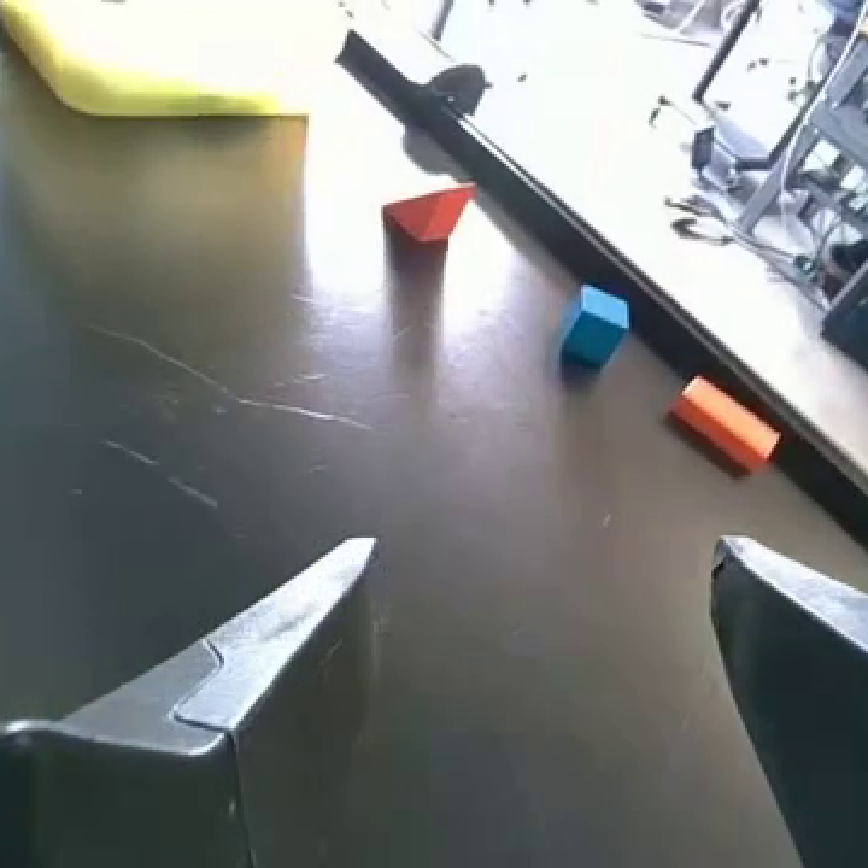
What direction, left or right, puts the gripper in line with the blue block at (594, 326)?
right
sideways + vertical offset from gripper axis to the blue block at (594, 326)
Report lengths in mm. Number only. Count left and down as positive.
-54, +44
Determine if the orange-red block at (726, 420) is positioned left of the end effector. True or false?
False
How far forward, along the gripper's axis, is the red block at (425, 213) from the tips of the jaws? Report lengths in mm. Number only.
395
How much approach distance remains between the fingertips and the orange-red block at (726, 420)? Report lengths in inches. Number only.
13.2
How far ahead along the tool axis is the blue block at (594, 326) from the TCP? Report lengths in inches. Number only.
13.9
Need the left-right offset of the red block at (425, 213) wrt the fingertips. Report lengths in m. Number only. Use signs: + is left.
+0.045
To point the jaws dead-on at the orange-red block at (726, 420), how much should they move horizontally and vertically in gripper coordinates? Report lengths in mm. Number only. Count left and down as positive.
-131, +95
